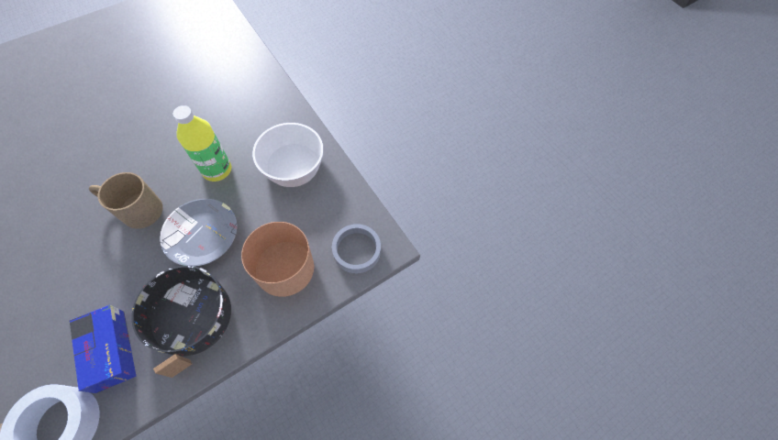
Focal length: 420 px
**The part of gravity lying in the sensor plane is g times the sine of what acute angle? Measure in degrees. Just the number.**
26

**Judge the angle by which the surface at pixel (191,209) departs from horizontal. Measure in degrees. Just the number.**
31

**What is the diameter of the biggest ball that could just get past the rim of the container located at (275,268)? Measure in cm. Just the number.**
11

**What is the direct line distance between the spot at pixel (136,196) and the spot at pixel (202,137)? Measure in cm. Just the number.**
21

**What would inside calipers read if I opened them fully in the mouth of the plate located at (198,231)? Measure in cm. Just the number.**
14

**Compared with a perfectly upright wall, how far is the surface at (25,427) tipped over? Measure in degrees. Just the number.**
0

